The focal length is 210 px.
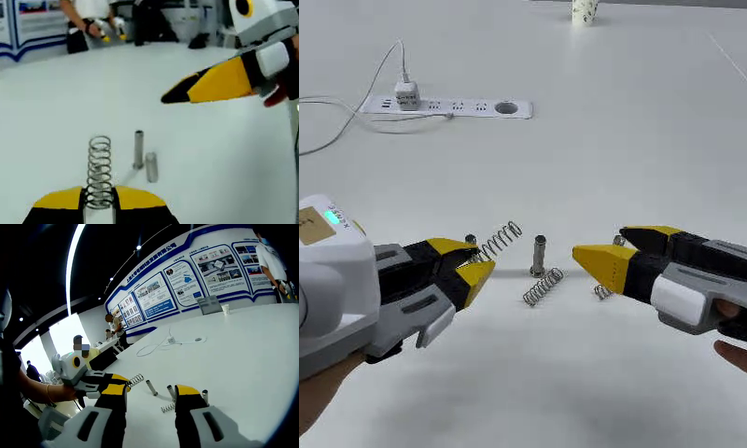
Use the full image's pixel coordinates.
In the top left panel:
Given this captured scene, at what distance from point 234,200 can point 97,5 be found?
5.045 ft

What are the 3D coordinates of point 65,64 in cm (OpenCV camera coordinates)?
(-42.5, -24.8, 97.4)

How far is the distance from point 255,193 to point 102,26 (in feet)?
4.66

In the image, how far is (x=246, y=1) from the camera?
184 mm

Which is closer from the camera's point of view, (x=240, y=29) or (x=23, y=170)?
(x=240, y=29)

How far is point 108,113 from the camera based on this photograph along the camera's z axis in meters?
0.46

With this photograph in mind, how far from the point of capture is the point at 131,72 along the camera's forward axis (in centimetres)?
79.2

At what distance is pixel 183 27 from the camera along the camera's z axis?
227.5 cm

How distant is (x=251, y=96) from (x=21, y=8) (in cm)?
232.5

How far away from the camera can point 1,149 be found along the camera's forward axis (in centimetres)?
29.3

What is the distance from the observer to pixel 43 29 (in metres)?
2.08

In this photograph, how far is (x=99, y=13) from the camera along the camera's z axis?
4.616ft

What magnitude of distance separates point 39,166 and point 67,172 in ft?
0.16

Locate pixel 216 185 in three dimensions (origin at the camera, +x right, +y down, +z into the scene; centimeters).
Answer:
(9.6, 9.9, 26.1)

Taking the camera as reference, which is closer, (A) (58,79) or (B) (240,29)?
(B) (240,29)

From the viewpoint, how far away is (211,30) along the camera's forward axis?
3288 millimetres

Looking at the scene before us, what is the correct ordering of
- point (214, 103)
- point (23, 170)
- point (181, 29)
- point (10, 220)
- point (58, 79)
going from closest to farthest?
1. point (10, 220)
2. point (23, 170)
3. point (214, 103)
4. point (58, 79)
5. point (181, 29)
